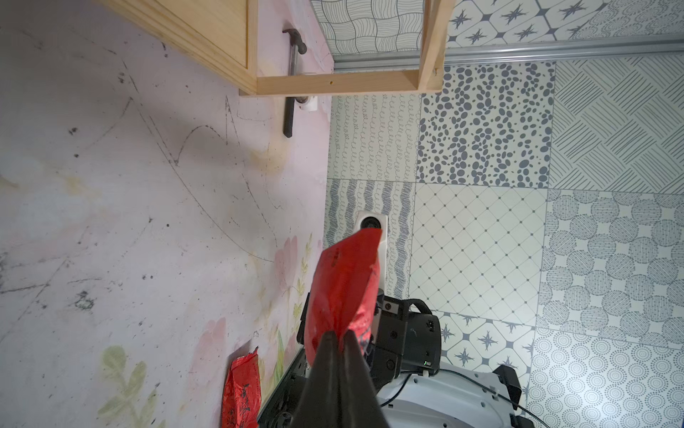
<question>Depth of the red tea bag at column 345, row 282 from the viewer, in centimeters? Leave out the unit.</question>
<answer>9.6</answer>
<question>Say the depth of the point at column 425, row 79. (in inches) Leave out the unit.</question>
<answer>8.7</answer>
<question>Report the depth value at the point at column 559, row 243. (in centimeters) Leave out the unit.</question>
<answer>63.6</answer>
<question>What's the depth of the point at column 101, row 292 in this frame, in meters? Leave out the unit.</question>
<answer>0.163</answer>
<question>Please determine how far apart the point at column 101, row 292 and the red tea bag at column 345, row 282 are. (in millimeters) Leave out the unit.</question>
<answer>179</answer>
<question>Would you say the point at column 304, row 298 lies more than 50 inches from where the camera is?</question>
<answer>no</answer>
